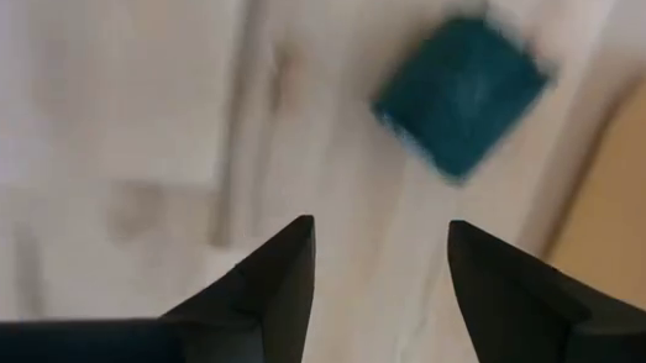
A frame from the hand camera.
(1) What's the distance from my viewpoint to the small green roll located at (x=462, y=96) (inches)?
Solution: 6.5 in
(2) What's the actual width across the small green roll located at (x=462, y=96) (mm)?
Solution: 55 mm
